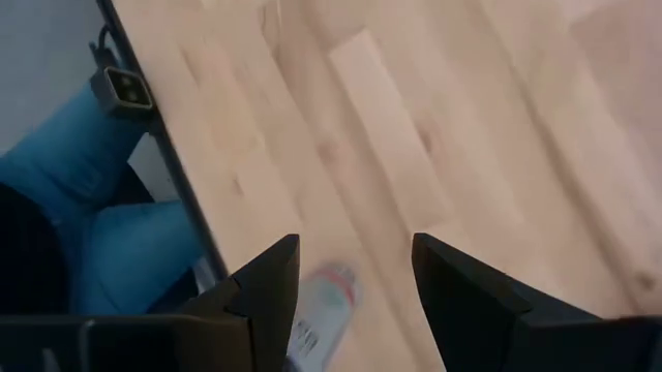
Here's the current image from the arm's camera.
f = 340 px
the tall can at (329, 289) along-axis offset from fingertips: 5.0 inches.
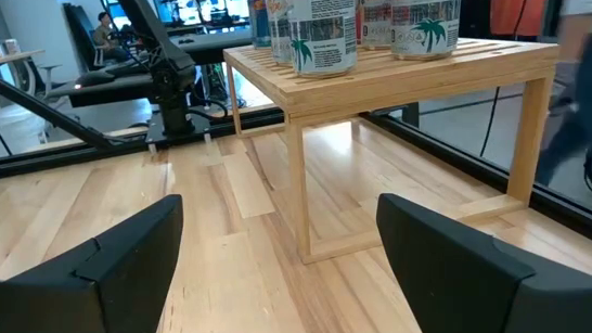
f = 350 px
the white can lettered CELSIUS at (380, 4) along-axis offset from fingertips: 12.3 inches.
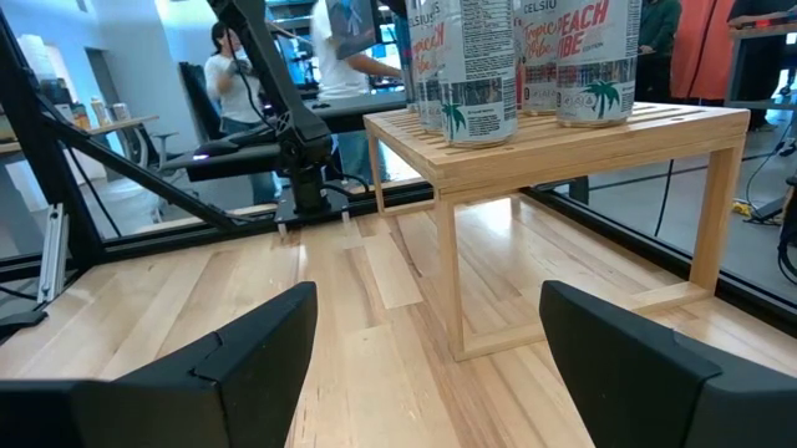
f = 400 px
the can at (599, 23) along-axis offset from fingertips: 8.7 inches.
